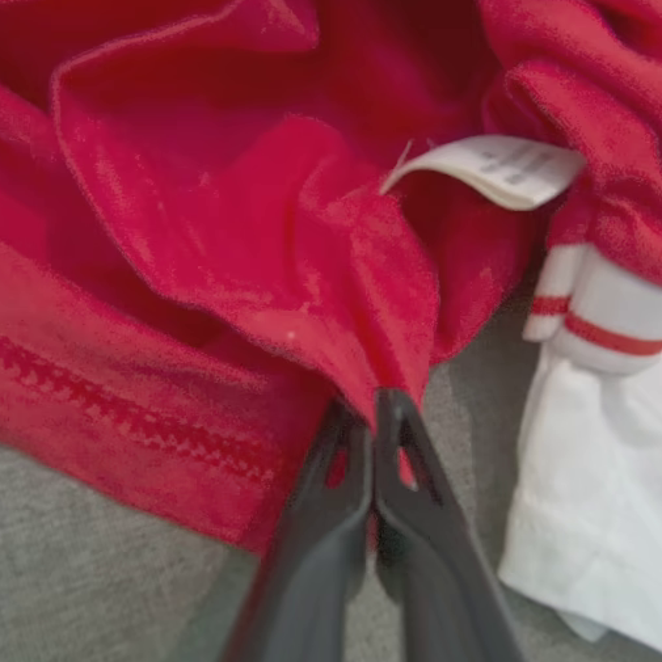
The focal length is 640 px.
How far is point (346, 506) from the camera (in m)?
0.080
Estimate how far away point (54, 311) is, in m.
0.102
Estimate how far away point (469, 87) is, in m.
0.128
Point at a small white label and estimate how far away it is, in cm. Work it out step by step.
Location: (489, 168)
Opposite edges: (415, 158), (571, 183)
Span in pixels = sqrt((571 - 415)^2 + (183 - 158)^2) = 158 px
Real span ≈ 2.6 cm
Distance = focal length * real span / span in pixels = 640 * 2.6 / 158 = 10.5 cm
